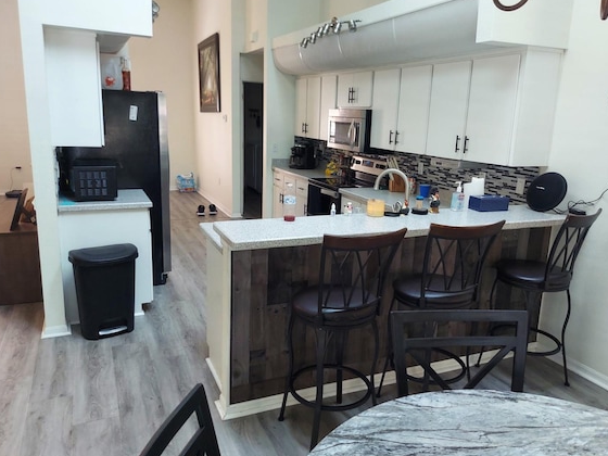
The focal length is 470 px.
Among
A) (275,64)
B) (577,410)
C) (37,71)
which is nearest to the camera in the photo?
(577,410)

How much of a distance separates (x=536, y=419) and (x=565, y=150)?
222 centimetres

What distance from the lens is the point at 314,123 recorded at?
539 centimetres

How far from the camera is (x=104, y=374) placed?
2.85 metres

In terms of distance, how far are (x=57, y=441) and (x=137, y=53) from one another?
7391 mm

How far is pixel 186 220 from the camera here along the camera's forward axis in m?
6.64

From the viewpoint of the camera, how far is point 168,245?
14.3 ft

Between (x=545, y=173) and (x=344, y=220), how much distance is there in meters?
1.48

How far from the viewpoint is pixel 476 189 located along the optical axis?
307 cm

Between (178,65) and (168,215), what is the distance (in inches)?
203

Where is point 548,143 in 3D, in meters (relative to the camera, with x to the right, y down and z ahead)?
(1.62, -0.56, 3.04)

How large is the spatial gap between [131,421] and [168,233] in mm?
2149

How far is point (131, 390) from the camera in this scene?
2689mm

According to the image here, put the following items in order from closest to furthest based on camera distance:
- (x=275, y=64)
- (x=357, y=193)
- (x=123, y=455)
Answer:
(x=123, y=455), (x=357, y=193), (x=275, y=64)

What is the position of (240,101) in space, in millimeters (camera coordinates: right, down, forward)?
(-884, -1768, 6533)

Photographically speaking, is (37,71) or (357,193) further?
(357,193)

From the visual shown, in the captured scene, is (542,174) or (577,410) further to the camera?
(542,174)

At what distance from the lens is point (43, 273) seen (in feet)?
10.5

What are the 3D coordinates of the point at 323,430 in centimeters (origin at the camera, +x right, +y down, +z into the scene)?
(10, 102, 238)

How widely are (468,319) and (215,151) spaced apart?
21.3 ft

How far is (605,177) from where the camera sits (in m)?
2.74

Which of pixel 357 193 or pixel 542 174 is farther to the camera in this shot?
pixel 357 193

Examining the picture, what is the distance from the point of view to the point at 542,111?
9.68 feet
